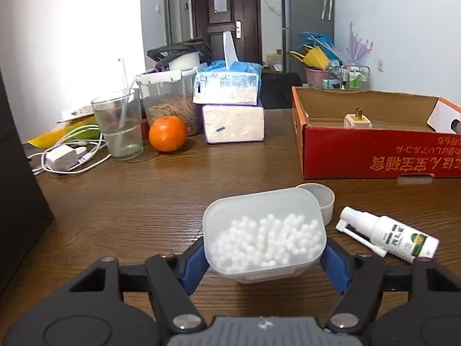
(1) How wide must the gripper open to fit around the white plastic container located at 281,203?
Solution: 2.3 in.
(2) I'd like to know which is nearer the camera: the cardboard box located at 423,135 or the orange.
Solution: The cardboard box.
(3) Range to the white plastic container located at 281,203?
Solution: 5.3 in.
